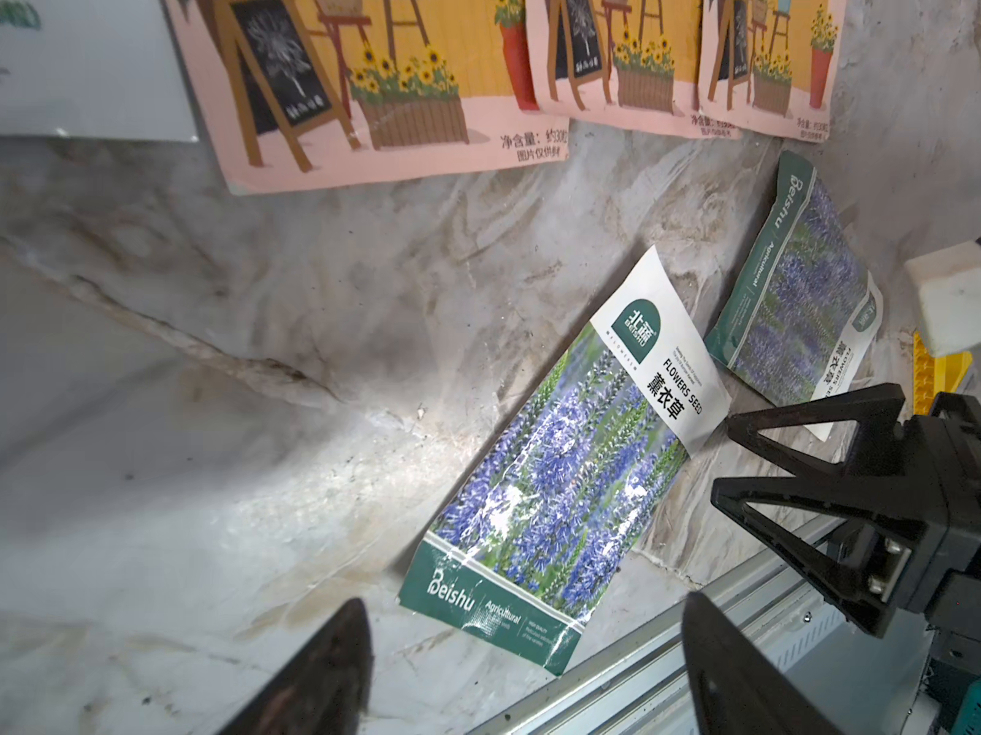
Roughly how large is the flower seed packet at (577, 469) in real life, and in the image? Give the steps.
Real span ≈ 17.5 cm
Opposite edges: (473, 634), (682, 305)
Apparent span = √((682 − 473)² + (634 − 305)²) = 390 px
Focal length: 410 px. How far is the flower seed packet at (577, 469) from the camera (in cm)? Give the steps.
Depth = focal length × real span / apparent span = 410 × 17.5 / 390 = 18.4 cm
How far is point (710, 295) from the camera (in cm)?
21.9
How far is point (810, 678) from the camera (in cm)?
39.3
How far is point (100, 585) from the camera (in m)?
0.116
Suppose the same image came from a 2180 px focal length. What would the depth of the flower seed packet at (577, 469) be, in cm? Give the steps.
Depth = focal length × real span / apparent span = 2180 × 17.5 / 390 = 97.8 cm
